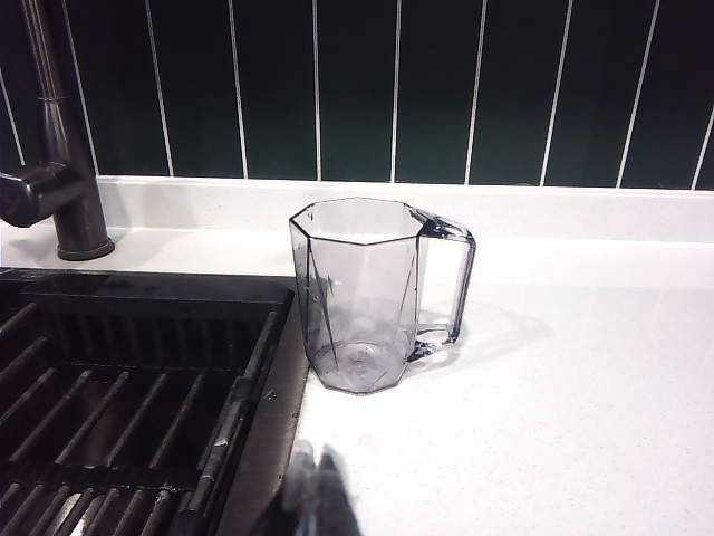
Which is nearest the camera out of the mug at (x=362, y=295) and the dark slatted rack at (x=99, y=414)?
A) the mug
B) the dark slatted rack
A)
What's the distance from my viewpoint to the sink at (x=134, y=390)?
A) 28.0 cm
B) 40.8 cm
B)
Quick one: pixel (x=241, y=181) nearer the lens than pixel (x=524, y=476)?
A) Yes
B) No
B)
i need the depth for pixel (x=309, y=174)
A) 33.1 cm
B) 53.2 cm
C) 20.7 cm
B)
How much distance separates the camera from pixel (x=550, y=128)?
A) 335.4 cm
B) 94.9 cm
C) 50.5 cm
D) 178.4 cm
C)
